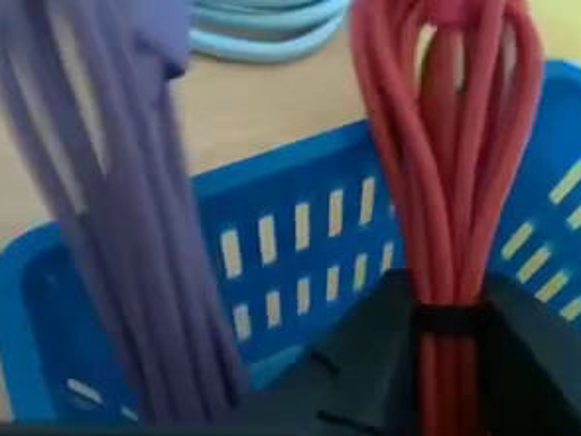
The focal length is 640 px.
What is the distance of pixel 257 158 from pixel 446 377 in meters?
0.051

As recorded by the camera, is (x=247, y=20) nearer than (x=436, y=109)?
No

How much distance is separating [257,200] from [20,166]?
3.04 inches

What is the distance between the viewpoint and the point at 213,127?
0.656ft

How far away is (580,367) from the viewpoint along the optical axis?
0.068 meters

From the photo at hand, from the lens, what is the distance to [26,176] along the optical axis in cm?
16.6

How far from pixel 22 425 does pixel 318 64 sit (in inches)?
8.43

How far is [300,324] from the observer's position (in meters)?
0.150

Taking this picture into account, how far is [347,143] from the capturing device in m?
0.120

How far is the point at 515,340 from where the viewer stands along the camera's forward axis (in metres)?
0.078

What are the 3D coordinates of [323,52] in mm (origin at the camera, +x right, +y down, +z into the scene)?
(13, -65, 247)

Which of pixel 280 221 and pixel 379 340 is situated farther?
pixel 280 221

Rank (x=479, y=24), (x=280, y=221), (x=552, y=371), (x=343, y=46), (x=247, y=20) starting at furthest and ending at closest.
(x=343, y=46) > (x=247, y=20) > (x=280, y=221) > (x=479, y=24) > (x=552, y=371)

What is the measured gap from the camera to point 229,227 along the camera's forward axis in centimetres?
12.0

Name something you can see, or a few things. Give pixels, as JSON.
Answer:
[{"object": "bundled red cable", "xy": [438, 83]}, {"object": "purple cable", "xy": [99, 125]}]

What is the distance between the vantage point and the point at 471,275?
0.092 m

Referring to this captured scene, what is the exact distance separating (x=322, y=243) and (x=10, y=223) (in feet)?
0.242

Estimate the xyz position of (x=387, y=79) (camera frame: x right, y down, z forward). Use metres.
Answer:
(0.014, -0.020, 0.092)
